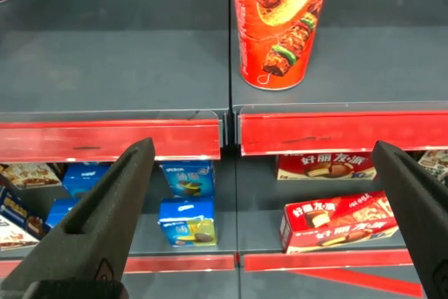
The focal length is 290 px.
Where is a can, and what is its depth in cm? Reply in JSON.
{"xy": [278, 22], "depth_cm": 23.4}
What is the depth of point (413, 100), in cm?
28.2
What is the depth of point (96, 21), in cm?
35.5
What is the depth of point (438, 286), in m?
0.082
